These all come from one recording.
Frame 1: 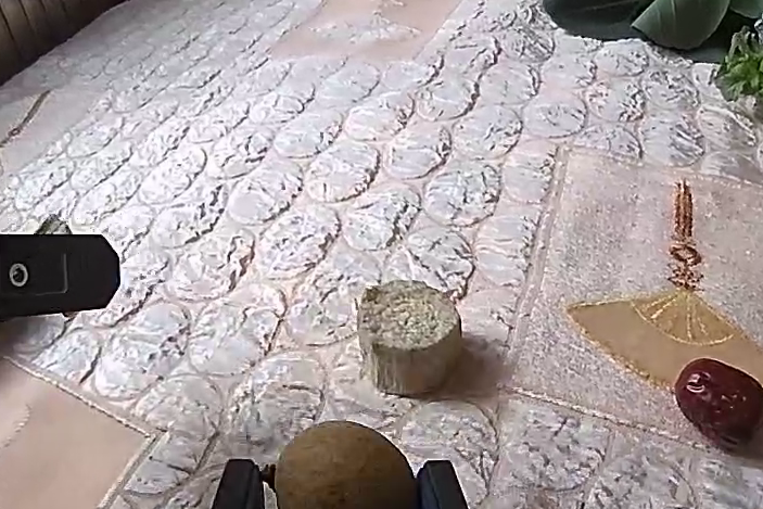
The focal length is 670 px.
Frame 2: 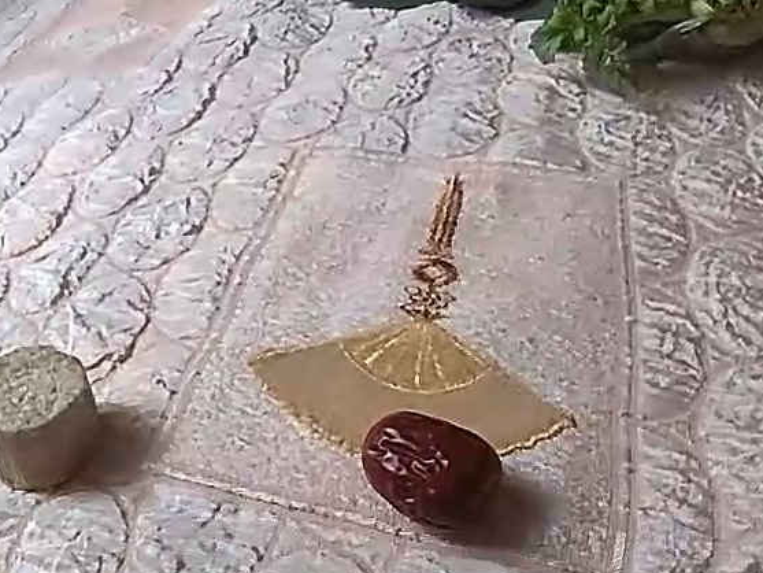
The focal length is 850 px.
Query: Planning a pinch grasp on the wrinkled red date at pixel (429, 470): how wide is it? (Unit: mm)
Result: 28 millimeters.
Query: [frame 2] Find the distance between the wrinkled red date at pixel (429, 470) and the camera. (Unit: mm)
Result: 155 millimeters.
